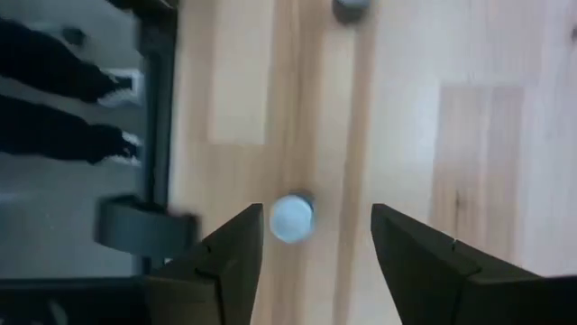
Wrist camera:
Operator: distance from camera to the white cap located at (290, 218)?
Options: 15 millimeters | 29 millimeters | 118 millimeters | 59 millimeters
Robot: 118 millimeters
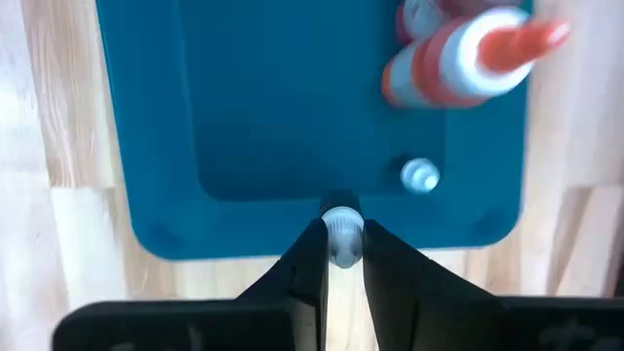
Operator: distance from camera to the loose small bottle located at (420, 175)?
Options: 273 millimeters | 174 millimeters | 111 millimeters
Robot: 174 millimeters
